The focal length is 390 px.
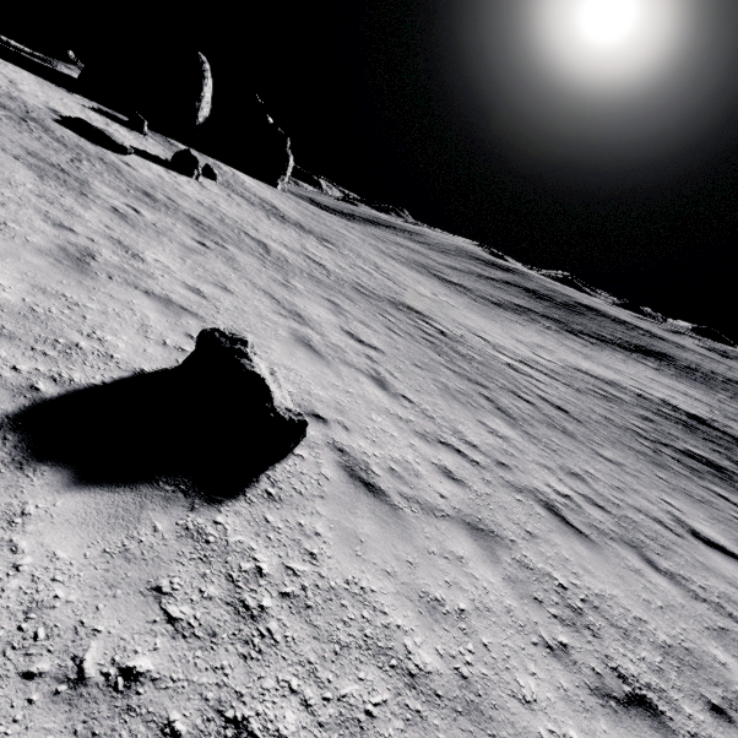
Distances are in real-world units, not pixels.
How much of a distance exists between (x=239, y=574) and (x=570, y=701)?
3264 mm

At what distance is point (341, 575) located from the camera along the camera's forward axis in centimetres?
351

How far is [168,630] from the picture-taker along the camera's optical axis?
246cm

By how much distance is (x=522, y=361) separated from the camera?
2031 cm

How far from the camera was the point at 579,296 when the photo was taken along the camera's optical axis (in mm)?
68414

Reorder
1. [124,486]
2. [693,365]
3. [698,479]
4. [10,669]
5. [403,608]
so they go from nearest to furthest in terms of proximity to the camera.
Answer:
[10,669] → [124,486] → [403,608] → [698,479] → [693,365]

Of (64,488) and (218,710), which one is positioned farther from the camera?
(64,488)

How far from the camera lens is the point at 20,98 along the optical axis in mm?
14782

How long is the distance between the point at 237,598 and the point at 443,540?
8.83ft

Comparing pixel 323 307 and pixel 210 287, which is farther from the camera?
pixel 323 307

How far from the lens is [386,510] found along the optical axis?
469cm

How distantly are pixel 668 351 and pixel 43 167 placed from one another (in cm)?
5618

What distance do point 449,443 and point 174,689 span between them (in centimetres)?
589

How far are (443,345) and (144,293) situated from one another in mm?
11284

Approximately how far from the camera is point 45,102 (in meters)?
16.9

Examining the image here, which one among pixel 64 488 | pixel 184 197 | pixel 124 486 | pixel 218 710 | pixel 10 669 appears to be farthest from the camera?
pixel 184 197

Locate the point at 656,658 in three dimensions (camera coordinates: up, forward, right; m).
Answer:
(-3.52, 4.74, 3.49)

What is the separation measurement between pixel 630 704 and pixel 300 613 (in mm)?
3601

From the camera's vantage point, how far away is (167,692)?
2.20 metres

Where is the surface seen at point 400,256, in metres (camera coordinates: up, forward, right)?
(11.79, 41.41, 3.31)

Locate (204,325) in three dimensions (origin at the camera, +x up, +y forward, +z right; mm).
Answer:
(727, 6570, -2759)

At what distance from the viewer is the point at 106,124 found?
67.4 ft

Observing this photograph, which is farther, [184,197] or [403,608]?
[184,197]
